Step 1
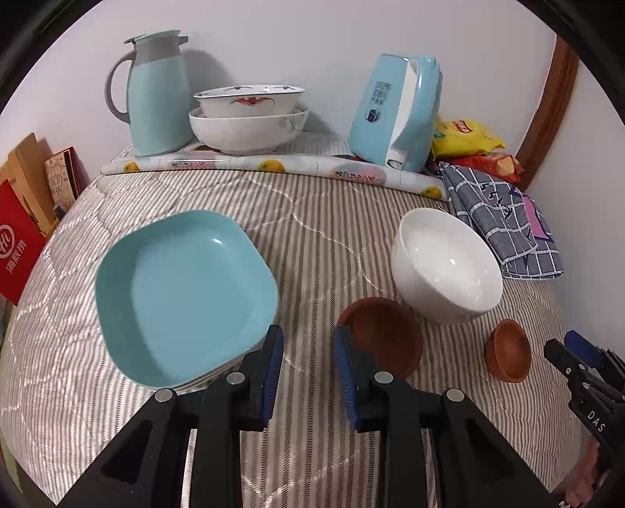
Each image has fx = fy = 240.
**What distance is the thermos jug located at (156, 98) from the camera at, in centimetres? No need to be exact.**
roughly 26cm

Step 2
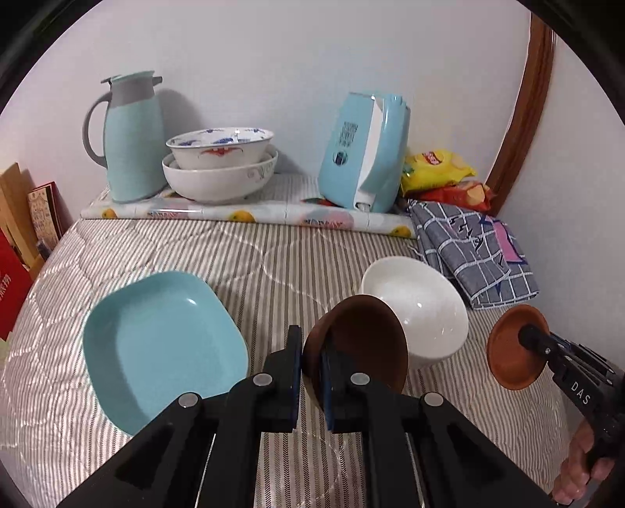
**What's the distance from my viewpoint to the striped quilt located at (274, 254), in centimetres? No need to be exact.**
roughly 31cm

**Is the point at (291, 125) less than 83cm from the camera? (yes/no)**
yes

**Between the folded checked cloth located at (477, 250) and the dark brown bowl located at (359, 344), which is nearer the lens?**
the dark brown bowl

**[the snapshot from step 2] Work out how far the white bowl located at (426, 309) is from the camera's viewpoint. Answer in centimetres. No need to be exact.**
roughly 25cm

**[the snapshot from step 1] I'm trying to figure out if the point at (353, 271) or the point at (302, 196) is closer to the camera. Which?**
the point at (353, 271)

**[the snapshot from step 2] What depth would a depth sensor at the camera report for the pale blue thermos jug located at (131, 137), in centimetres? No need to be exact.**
roughly 27cm

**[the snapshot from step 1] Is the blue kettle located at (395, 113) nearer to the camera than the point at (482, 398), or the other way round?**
the point at (482, 398)

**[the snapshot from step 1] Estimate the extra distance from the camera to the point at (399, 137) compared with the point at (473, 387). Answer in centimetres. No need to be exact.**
roughly 10cm

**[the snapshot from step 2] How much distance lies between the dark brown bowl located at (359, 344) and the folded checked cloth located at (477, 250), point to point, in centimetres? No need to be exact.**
roughly 34cm

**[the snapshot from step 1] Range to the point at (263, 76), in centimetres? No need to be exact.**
roughly 34cm

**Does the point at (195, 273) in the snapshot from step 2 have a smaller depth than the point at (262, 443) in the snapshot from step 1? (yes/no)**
no

